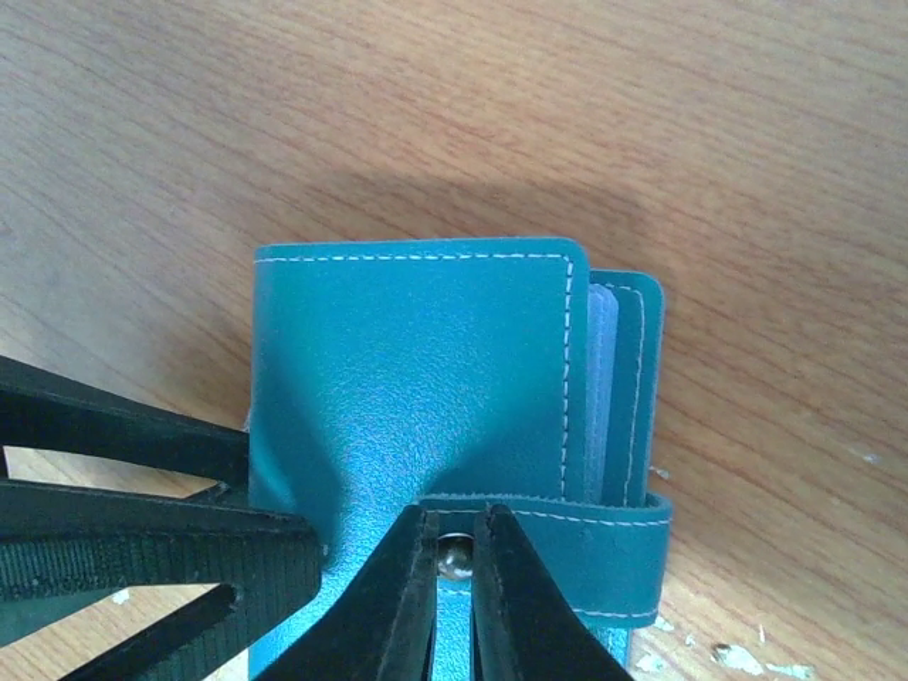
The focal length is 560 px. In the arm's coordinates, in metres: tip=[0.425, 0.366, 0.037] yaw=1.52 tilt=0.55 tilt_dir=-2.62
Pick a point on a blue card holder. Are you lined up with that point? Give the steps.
Blue card holder: pixel (456, 376)
Going straight down, the gripper lands at: (462, 526)
Offset right in the picture ~ -0.001 m
Offset up in the picture ~ 0.026 m
Picture right, in the arm's axes = (cos(yaw), sin(yaw)) = (cos(1.52), sin(1.52)) = (0.051, 0.999)
Picture up, in the arm's axes = (-sin(yaw), cos(yaw)) = (-0.999, 0.051)
Move = offset right * picture right + offset up * picture up = -0.001 * (0.051, 0.999) + 0.026 * (-0.999, 0.051) = (-0.026, 0.000) m
New position = tip + move = (0.425, 0.366) + (-0.026, 0.000) = (0.399, 0.366) m
Length of the move = sqrt((-0.026)**2 + 0.000**2) = 0.026 m
Lined up (within 0.02 m)? 0.026 >= 0.02, so no
